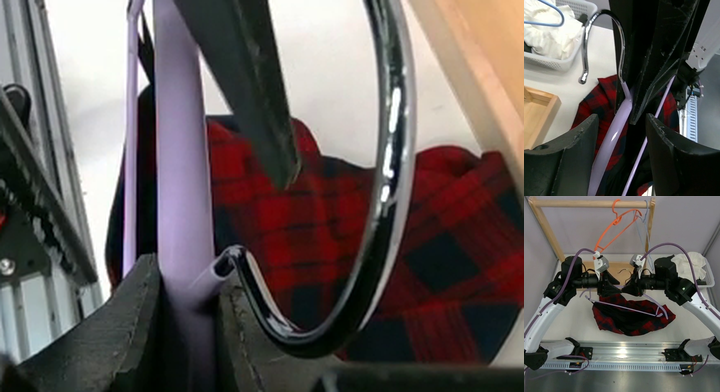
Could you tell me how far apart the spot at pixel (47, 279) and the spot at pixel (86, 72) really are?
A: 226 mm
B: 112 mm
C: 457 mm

A

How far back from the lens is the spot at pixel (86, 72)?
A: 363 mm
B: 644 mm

B

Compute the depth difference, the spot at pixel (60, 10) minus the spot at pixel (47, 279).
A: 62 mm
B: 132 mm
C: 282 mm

B

